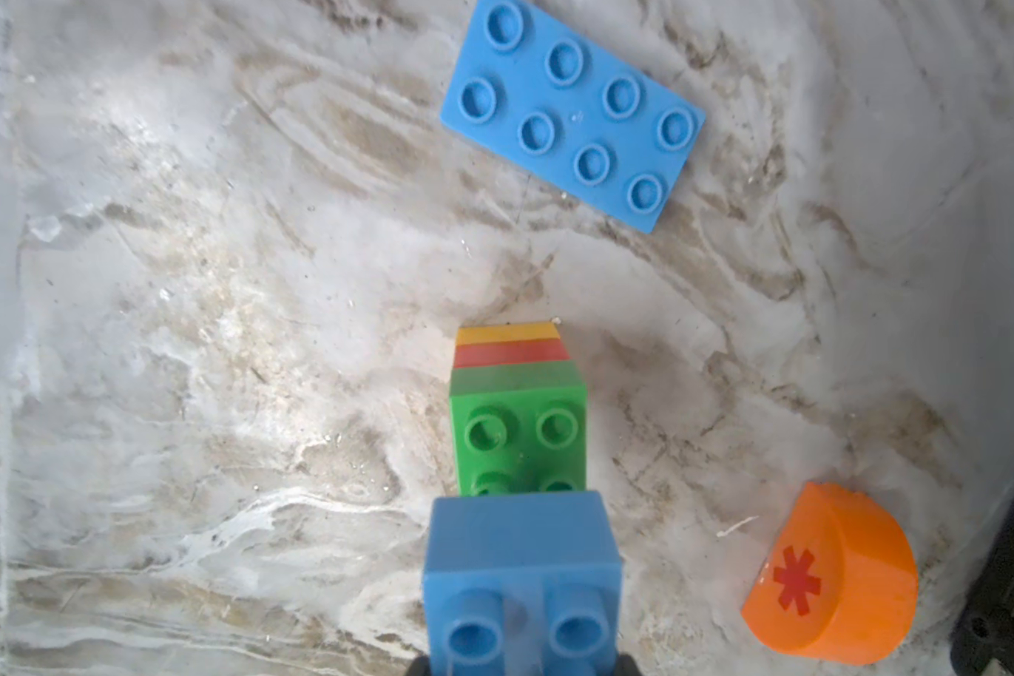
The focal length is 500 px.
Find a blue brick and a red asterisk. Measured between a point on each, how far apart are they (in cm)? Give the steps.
Blue brick: pixel (548, 98), depth ≈ 12.6 cm
Red asterisk: pixel (795, 576), depth ≈ 19.2 cm
Offset across the image ≈ 16.7 cm
Depth offset = 19.2 − 12.6 = 6.6 cm
Total distance = √(offset across the image² + depth offset²) = √(16.7² + 6.6²) = 18.0 cm
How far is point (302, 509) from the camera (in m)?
0.182
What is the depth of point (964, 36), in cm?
14.8
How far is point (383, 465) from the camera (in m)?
0.179
